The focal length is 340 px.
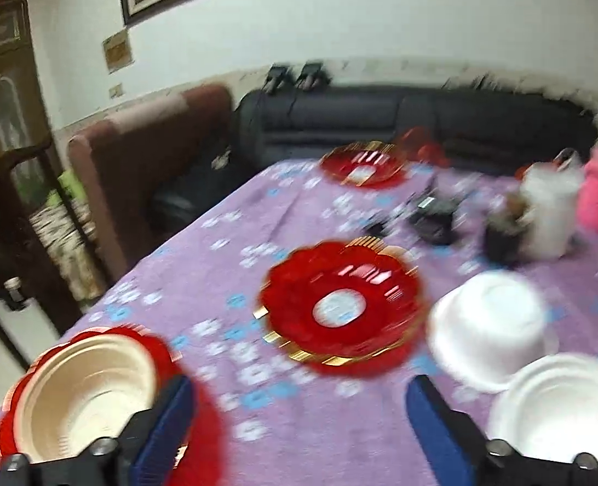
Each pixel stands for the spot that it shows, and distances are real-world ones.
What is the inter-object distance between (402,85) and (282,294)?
1449 millimetres

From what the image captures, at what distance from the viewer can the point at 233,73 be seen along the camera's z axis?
1786 millimetres

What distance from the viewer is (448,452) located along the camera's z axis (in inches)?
2.53

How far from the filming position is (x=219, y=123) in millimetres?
1743

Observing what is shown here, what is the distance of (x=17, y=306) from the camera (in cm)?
174.9

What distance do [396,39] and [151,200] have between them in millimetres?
1383

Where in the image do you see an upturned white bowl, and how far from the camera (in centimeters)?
(491, 331), 23.5 centimeters

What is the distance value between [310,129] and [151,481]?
5.173ft

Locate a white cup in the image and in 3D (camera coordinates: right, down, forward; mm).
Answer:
(550, 215), at (320, -46, 341)

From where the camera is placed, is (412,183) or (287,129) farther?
(287,129)

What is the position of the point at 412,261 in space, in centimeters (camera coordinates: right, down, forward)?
(13.8, 2.1, 39.4)

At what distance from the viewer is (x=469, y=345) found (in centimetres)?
24.9

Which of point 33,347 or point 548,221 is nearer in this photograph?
point 548,221

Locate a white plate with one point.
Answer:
(578, 429)

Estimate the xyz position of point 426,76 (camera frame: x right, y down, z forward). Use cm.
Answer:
(61.6, -83.7, 143.1)

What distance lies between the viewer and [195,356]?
30.3 cm

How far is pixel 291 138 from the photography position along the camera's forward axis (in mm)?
1560

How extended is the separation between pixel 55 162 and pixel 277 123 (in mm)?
2524

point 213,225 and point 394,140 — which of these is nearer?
point 213,225

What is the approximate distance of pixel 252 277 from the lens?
15.80 inches
